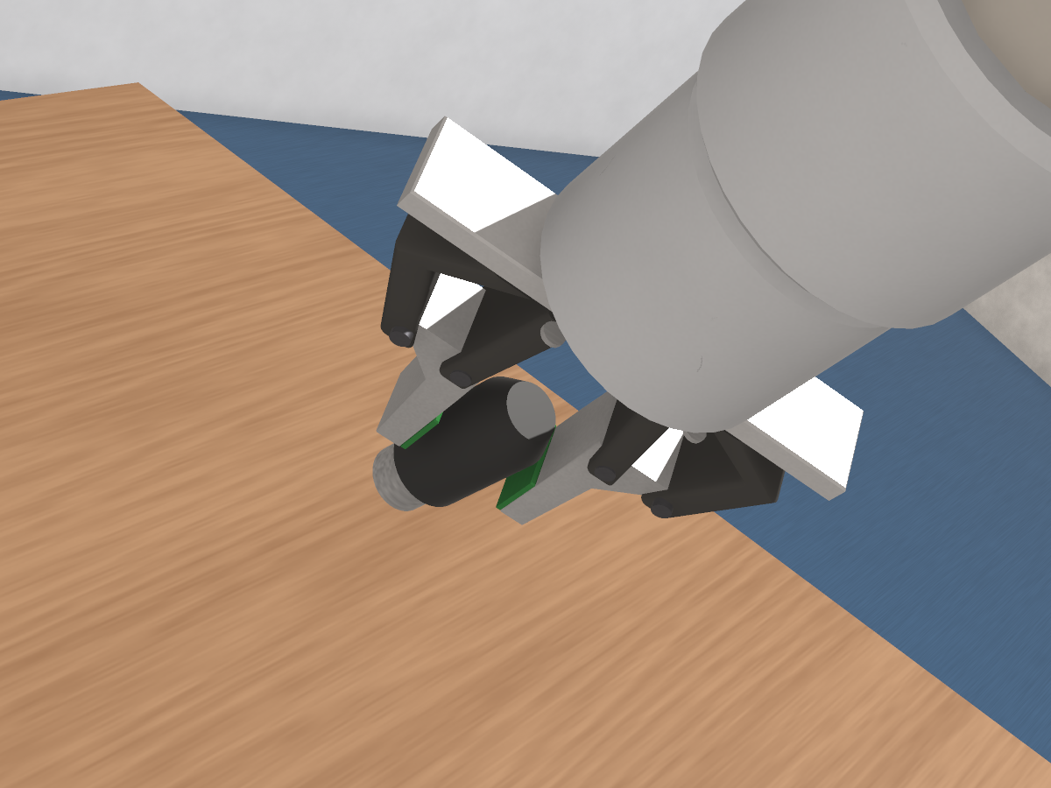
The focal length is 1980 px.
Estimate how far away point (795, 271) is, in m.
0.321
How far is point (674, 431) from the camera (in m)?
0.422
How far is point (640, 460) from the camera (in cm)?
41.3
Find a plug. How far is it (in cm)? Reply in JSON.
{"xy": [469, 446], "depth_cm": 42.1}
